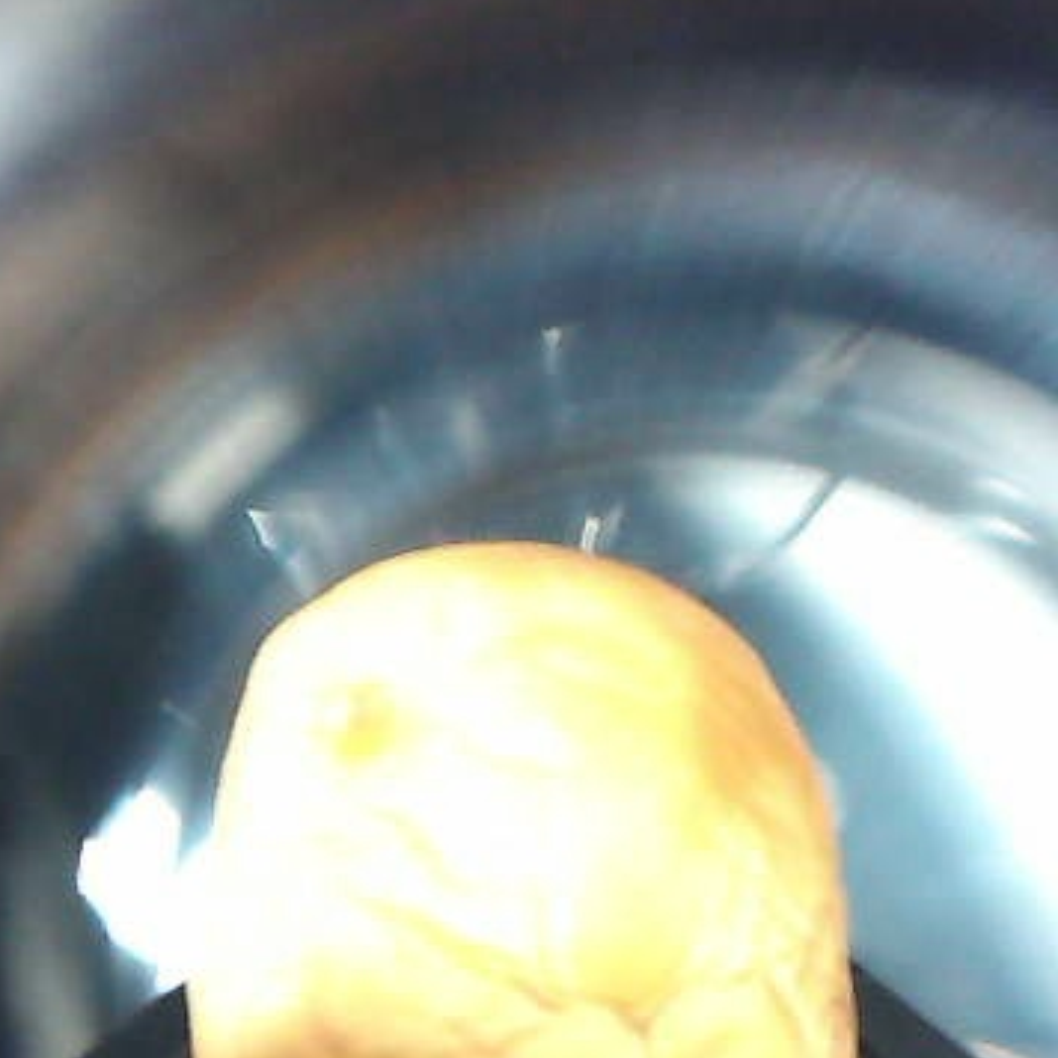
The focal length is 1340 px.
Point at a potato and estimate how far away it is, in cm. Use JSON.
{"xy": [518, 958], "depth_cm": 8.2}
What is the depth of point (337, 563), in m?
0.188
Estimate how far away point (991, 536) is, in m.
0.174
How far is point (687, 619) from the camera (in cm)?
9.9
